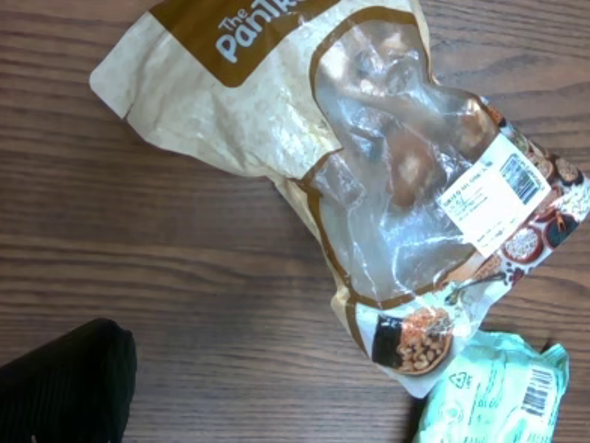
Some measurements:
(1) Determine, in the wrist camera frame, whether the TCP must shift up or down to point straight at the crinkled bag at <258, 41>.
Solution: up
(2) How far is it, along the gripper's heading, from the fingertips to the crinkled bag at <258, 41>?
Solution: 132 mm
(3) With respect to the gripper, is the crinkled bag at <258, 41> located on the left or on the right?
Solution: left
